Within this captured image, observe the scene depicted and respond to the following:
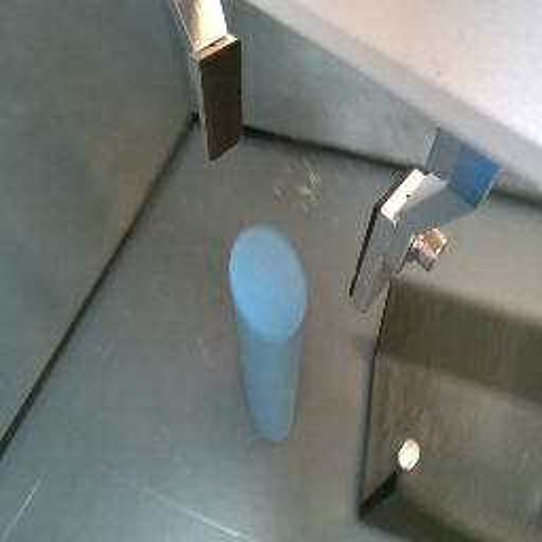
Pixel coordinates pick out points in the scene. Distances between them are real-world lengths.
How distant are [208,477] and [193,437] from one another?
0.067 ft

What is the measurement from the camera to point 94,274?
9.80 inches

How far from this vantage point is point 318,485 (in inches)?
7.47

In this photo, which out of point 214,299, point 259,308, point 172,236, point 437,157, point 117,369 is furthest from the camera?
point 172,236

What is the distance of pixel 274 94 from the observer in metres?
0.32

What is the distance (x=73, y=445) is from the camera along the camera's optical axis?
0.662ft

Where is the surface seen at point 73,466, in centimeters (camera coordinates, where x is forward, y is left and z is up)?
(19.6, 11.5, -8.7)

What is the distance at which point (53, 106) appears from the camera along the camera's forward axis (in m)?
0.24

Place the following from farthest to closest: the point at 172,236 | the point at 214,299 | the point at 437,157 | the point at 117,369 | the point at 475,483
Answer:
the point at 172,236, the point at 214,299, the point at 117,369, the point at 475,483, the point at 437,157

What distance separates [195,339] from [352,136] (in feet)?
0.65

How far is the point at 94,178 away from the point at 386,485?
0.826 feet

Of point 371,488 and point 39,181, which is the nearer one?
point 371,488

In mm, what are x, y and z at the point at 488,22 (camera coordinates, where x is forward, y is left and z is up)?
(60, -41, 35)

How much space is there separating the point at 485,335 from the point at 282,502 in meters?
0.14

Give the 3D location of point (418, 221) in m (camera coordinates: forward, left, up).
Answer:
(0.100, -0.046, 0.012)

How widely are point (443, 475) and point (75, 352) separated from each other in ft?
0.79

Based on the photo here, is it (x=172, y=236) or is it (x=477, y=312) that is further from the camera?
(x=172, y=236)

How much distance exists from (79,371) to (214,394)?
94 millimetres

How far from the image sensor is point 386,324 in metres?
0.21

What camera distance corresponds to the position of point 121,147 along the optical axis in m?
0.28

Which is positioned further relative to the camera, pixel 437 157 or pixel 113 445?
pixel 113 445

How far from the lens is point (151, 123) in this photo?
302mm

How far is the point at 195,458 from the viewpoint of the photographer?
0.20m
